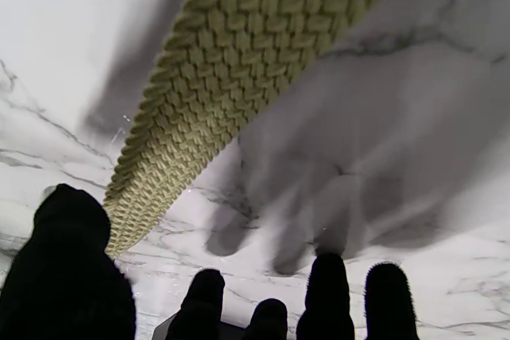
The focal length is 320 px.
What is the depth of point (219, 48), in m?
0.067
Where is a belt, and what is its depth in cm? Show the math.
Location: (202, 102)
Endpoints: (167, 37), (250, 120)
Size in pixels = sqrt((250 - 167)**2 + (120 - 37)**2) = 117 px
True size ~ 2.7 cm
Distance from the camera = focal length * true size / size in pixels = 320 * 2.7 / 117 = 7.4 cm
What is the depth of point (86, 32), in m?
0.083
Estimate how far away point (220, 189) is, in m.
0.131
